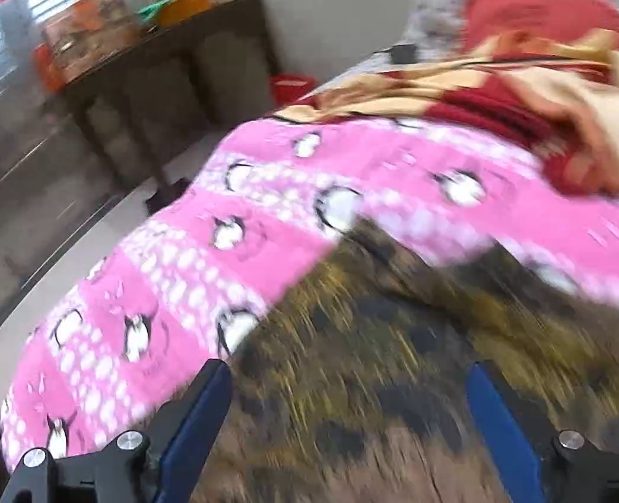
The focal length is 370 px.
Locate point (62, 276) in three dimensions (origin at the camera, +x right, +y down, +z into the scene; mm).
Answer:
(-1363, 117, 1677)

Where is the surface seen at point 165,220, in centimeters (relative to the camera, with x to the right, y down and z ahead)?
(-18.2, -4.1, 43.8)

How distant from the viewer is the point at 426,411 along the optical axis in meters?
0.190

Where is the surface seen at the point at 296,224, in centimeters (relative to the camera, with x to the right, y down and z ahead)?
(-1.3, -2.6, 34.8)

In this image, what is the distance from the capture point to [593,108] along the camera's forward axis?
216mm

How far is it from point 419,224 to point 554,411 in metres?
0.167

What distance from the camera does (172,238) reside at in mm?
381

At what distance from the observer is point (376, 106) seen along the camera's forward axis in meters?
0.377

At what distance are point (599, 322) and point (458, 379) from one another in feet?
0.313

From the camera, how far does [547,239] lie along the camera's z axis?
21.3 centimetres

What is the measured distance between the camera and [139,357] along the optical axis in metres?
0.299

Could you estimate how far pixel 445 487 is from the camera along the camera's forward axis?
0.156m

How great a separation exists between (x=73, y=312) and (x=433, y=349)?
1.251 feet

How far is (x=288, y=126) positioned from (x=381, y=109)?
13.6cm

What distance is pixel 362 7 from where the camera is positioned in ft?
3.804

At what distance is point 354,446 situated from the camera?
0.616 feet

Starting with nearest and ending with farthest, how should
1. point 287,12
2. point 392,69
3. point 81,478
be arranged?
point 81,478
point 392,69
point 287,12

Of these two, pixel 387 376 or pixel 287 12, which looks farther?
pixel 287 12

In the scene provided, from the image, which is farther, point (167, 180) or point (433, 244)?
point (167, 180)

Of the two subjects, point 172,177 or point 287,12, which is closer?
point 287,12

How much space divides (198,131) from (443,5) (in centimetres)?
188.4

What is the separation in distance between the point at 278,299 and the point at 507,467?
229mm

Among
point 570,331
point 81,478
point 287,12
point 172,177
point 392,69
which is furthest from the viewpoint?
point 172,177
